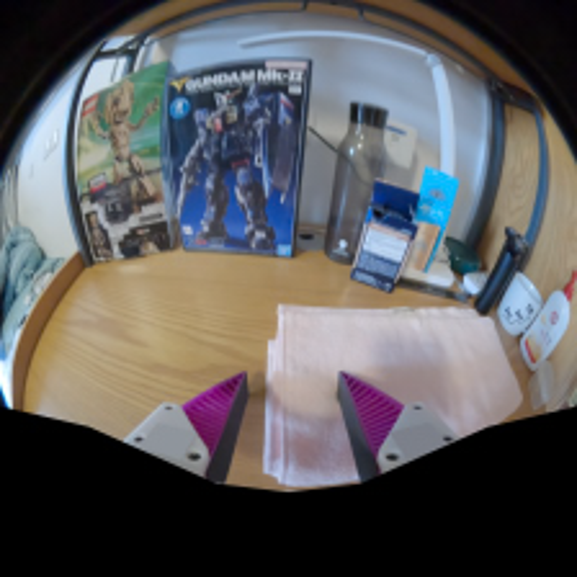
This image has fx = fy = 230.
lens-to-surface at (148, 408) distance: 16.1cm
foreground pick, the surface at (336, 318) vs the surface at (155, 217): The surface at (336, 318)
depth at the surface at (372, 197): 27.7cm
the surface at (104, 343) distance from viewpoint: 20.5cm
